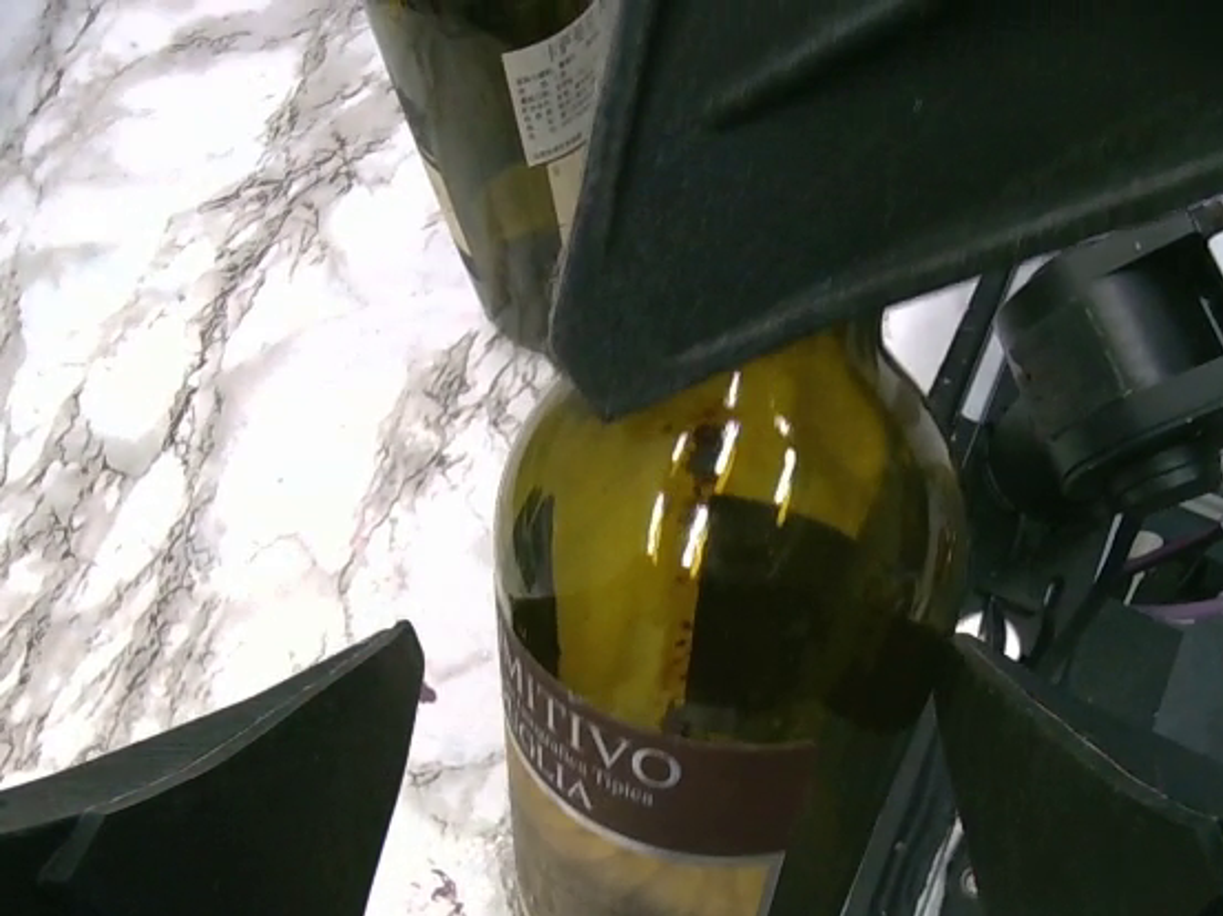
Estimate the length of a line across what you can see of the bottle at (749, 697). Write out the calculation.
Real span ≈ 6.6 cm
Opposite edges: (508, 713), (929, 686)
Span in pixels = √((929 - 508)² + (713 - 686)²) = 422 px
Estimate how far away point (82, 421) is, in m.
0.39
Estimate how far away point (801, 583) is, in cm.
11.1
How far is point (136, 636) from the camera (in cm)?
36.4
